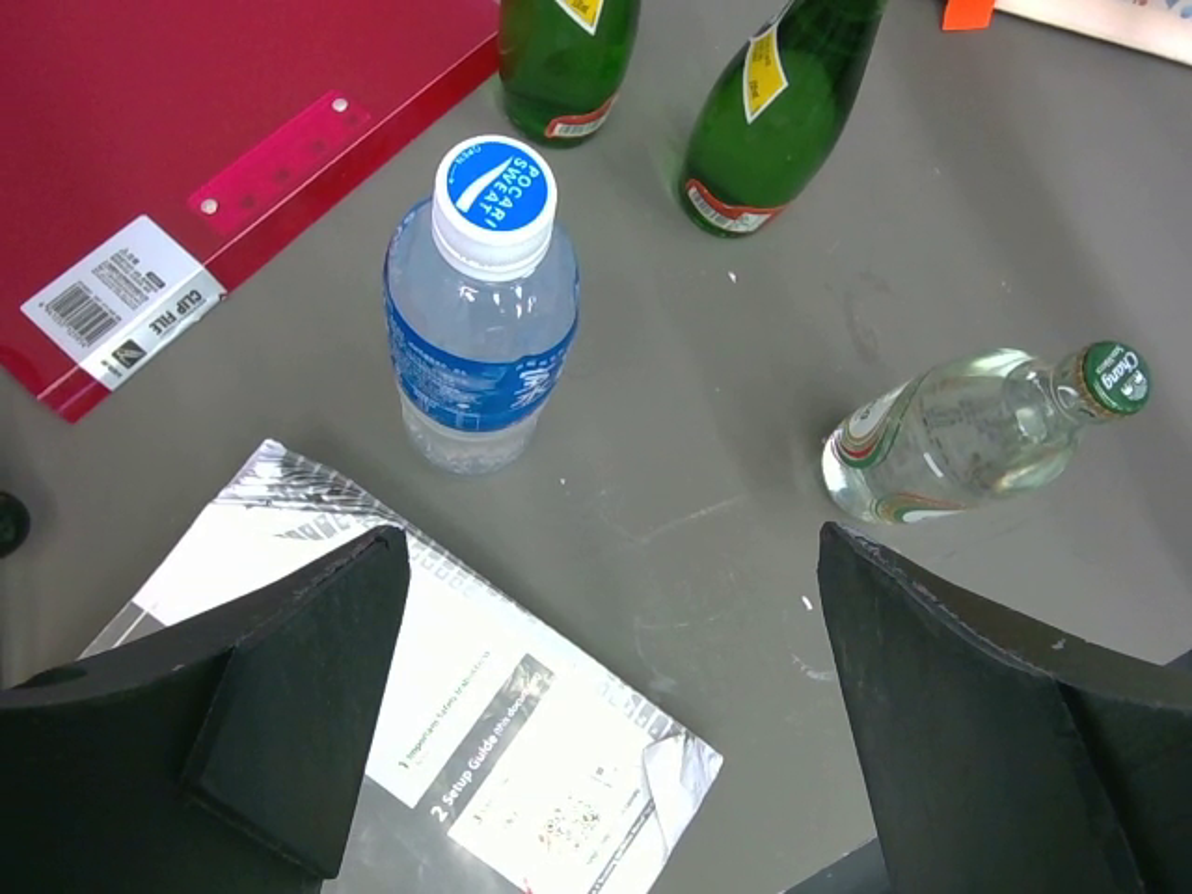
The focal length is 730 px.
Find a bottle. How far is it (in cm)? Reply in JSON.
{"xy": [481, 270], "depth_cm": 18.3}
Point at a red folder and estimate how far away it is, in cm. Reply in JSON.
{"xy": [183, 135], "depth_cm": 36.5}
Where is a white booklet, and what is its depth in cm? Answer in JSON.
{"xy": [524, 772], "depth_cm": 32.5}
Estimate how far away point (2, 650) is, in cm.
30.8
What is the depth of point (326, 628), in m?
0.110
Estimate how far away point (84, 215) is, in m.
0.347
